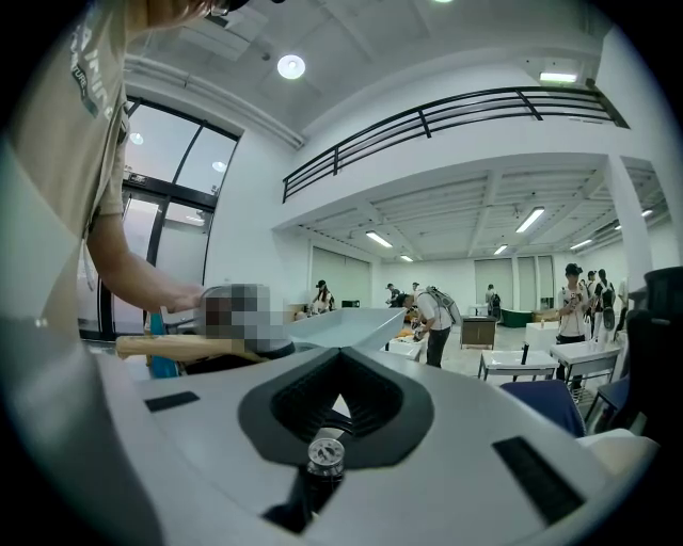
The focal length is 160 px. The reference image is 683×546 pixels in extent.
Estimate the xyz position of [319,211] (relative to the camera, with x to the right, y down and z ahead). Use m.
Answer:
(-0.350, -0.938, 2.515)

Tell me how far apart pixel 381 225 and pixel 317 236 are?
5.853 feet

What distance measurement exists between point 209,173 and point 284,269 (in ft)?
8.449

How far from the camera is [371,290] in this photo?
6183mm

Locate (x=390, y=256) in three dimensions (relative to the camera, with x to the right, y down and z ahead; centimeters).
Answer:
(183.0, -49.0, 588.8)

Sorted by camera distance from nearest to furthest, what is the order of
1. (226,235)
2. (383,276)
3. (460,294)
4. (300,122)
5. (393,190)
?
(393,190), (226,235), (300,122), (460,294), (383,276)

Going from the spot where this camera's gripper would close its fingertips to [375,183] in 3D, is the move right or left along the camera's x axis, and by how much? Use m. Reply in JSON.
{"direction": "right", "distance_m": 0.412}

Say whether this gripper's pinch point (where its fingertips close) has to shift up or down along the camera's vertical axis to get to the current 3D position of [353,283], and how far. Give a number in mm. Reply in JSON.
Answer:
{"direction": "down", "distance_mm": 413}

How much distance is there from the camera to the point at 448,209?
253.0cm

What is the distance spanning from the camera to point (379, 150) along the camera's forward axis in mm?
1978

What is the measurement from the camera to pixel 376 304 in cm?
611.2

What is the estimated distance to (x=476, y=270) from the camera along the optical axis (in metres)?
4.601

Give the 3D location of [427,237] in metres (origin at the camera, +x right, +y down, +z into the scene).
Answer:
(2.265, -0.849, 3.907)

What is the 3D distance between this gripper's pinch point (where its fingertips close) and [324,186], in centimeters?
262.0

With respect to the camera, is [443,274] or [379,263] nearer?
[443,274]

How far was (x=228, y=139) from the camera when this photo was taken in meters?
2.589

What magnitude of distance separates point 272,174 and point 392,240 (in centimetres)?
349.9

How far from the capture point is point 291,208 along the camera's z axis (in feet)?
9.357

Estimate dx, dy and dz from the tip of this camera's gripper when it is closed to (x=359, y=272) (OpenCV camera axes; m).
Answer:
(0.644, 0.053, 5.605)

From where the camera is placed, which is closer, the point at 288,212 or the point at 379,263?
the point at 288,212

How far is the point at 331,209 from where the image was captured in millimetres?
2443

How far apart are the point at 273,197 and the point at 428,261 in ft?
17.652

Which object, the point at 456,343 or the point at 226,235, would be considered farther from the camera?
the point at 456,343

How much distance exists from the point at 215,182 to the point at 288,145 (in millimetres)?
2171

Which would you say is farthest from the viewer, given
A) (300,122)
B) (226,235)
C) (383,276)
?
(383,276)

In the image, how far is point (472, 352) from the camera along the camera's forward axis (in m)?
2.634

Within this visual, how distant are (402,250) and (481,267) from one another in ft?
9.494
